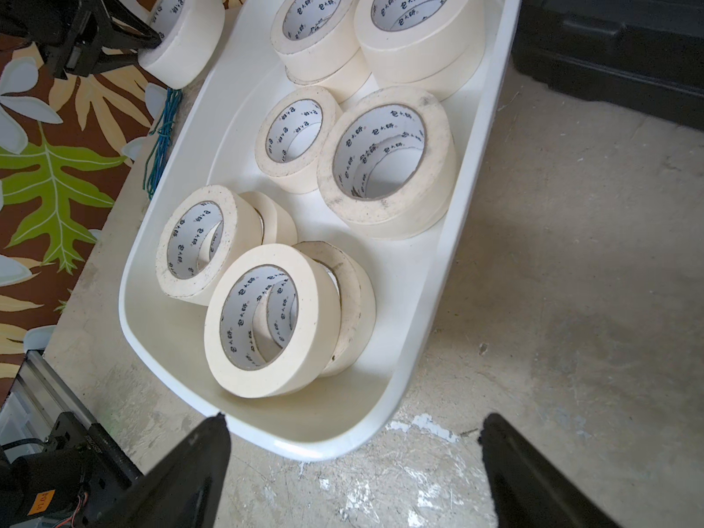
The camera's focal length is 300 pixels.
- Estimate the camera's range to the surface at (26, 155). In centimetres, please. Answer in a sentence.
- Measured from the camera, the surface at (26, 155) is 49.1 centimetres away.
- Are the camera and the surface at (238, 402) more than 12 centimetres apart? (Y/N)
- Y.
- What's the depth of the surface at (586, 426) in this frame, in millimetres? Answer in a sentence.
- In camera coordinates, the surface at (586, 426) has a depth of 196 millimetres.
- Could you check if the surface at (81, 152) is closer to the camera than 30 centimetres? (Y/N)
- N.
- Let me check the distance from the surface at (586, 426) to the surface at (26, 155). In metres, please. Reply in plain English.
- Straight-line distance, the surface at (586, 426) to the surface at (26, 155): 0.805 metres.
